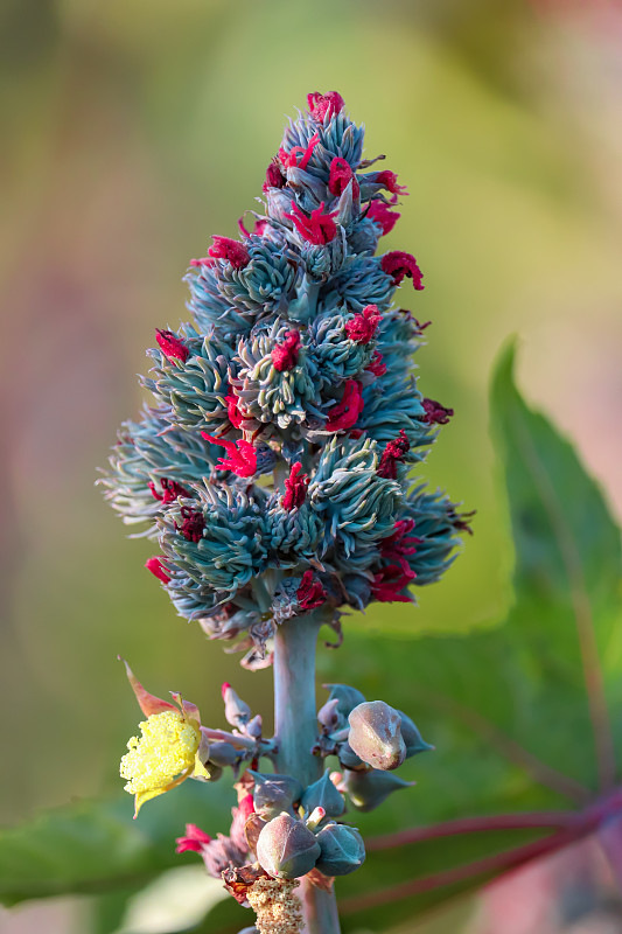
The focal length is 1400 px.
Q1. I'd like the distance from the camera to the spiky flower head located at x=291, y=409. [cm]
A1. about 19.5 cm

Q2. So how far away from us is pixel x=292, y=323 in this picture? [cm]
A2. about 20.3 cm

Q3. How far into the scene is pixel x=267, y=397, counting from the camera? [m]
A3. about 0.194 m

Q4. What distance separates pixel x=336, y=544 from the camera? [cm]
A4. about 20.0 cm

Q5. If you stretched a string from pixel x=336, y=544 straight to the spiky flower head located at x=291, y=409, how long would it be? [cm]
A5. about 2.1 cm

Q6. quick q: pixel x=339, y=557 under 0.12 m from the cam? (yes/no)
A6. no

